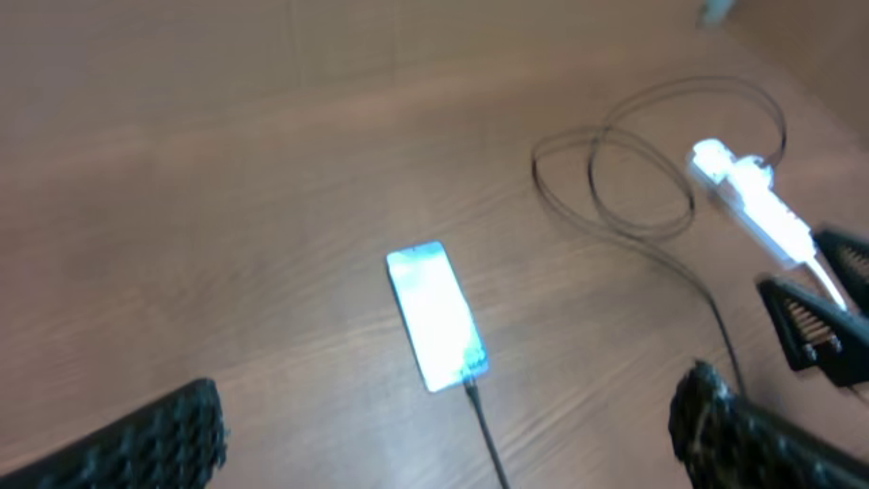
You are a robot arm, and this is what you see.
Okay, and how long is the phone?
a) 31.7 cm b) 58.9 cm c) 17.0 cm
c
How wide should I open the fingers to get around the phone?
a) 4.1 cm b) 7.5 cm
b
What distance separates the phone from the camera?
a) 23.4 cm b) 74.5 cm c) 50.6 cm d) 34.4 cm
c
